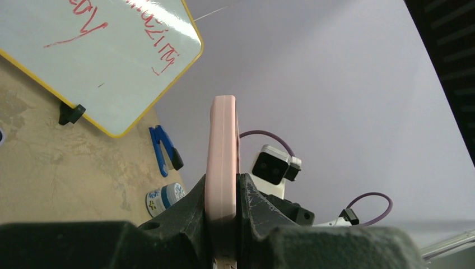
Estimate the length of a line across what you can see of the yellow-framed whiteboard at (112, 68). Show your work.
Physical span ≈ 27.6 cm
Opposite edges: (19, 68), (187, 68)
Span in pixels = 187 − 19 = 168 px
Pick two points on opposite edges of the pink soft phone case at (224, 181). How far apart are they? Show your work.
Physical span ≈ 1.2 cm
Opposite edges: (205, 181), (235, 182)
Span in pixels = √((235 − 205)² + (182 − 181)²) = 30 px
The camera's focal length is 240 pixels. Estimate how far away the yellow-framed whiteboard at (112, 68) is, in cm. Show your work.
Depth = focal length × physical span / span in pixels = 240 × 27.6 / 168 = 39.4 cm
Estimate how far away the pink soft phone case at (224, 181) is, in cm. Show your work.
Depth = focal length × physical span / span in pixels = 240 × 1.2 / 30 = 9.6 cm
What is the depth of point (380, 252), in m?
0.031
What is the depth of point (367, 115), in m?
0.803
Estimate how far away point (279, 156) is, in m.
0.316
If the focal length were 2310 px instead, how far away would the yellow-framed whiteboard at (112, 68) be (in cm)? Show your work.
Depth = focal length × physical span / span in pixels = 2310 × 27.6 / 168 = 379.5 cm
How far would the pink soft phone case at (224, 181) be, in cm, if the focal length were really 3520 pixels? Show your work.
Depth = focal length × physical span / span in pixels = 3520 × 1.2 / 30 = 140.8 cm
